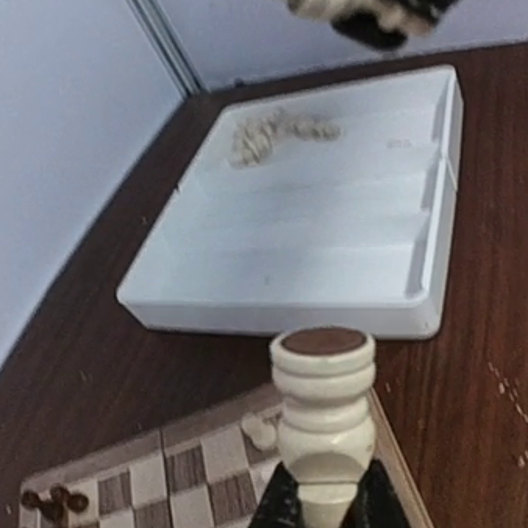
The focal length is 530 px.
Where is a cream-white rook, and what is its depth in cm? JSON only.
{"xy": [325, 366], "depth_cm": 7.9}
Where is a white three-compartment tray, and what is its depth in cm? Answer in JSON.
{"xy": [328, 233], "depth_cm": 44.1}
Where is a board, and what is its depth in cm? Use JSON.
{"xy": [175, 492], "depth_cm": 28.7}
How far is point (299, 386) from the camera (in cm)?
8.0
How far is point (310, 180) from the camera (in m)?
0.502
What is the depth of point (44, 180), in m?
0.588
